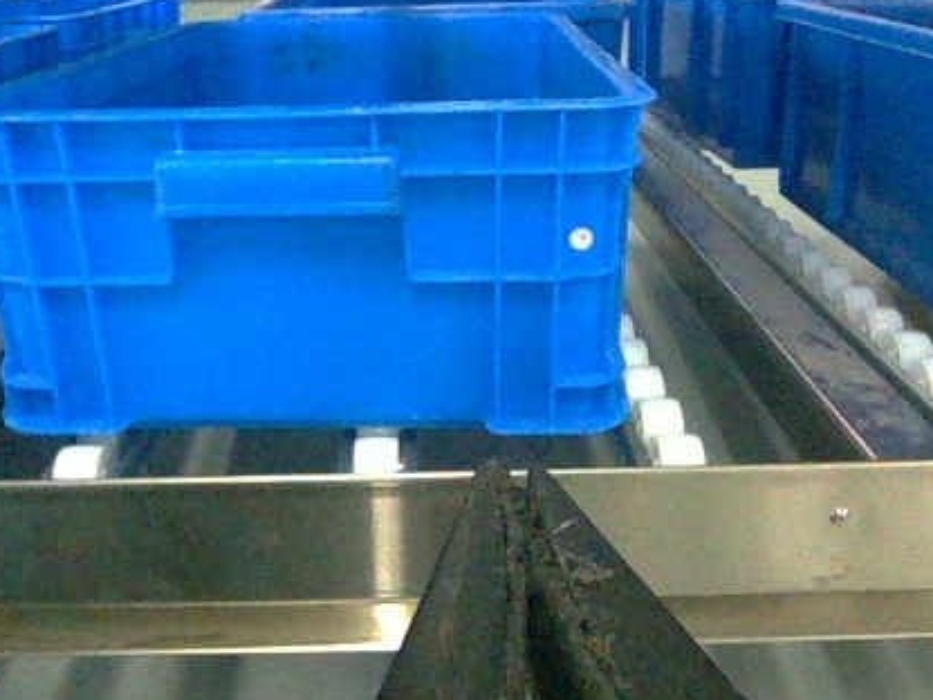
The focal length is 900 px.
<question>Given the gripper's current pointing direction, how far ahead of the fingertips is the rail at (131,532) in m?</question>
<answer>0.206</answer>
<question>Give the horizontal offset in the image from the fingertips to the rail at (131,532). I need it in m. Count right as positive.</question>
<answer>-0.137</answer>
